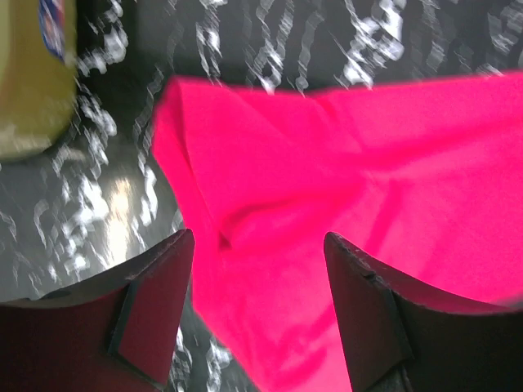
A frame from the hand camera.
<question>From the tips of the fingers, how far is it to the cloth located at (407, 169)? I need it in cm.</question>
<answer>Around 28.9 centimeters, I'd say.</answer>
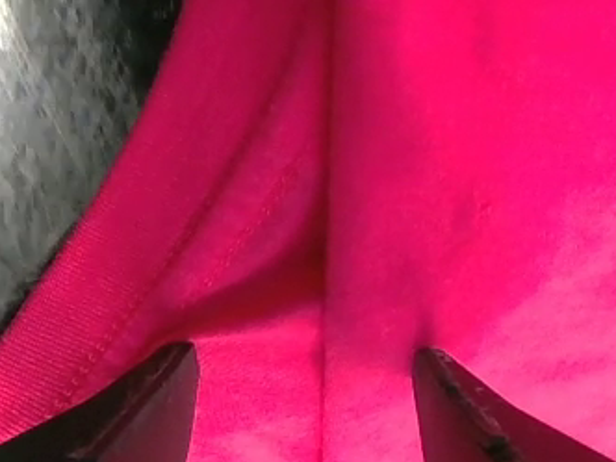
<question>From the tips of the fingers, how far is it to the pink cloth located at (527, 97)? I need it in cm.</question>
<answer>Around 6.7 centimeters, I'd say.</answer>
